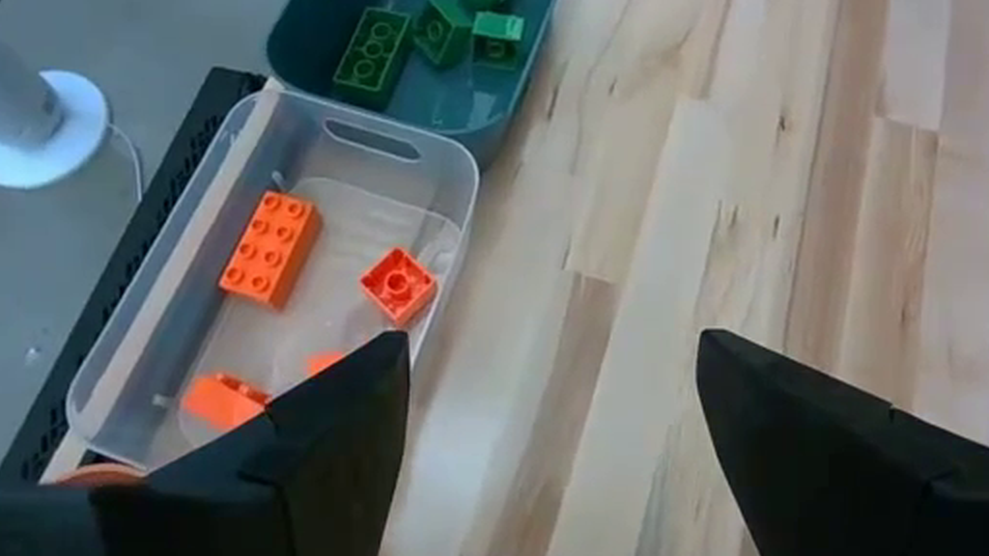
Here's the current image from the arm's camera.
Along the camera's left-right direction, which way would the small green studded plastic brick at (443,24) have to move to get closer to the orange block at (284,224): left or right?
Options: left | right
left

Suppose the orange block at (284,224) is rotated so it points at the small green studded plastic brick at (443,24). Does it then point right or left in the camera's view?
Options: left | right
right

